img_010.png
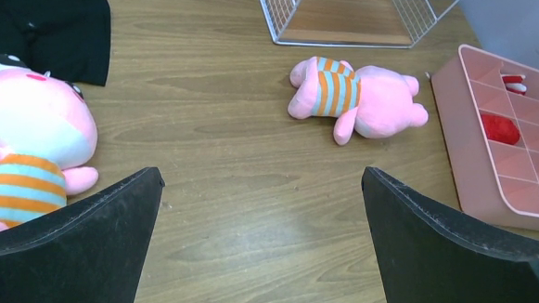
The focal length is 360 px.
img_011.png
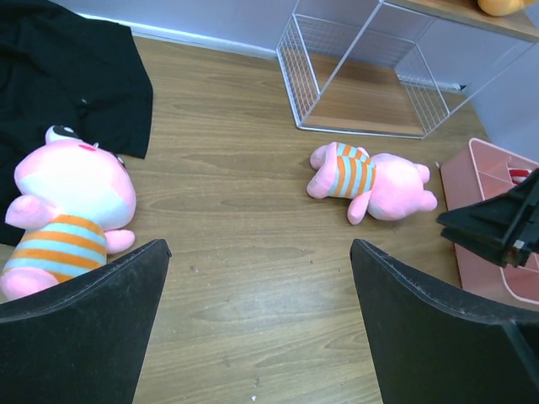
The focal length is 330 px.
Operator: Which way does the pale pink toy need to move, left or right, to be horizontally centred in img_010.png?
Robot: right
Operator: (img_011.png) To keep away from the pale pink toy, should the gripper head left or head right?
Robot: left
